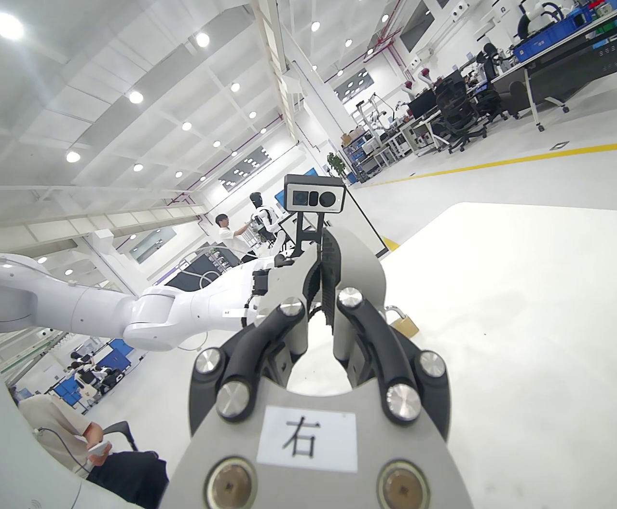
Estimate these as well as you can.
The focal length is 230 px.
If I'm looking through this camera, how far away is point (341, 314)? (in mm) ~99 mm
Judging by depth only, is point (483, 406) nearer to the viewer than point (553, 221)? (Y/N) Y
what is distance of point (360, 171) to the camera
(in mm) ~6180 mm
At what distance from the camera does point (480, 407) appear? (in mm) ~220 mm
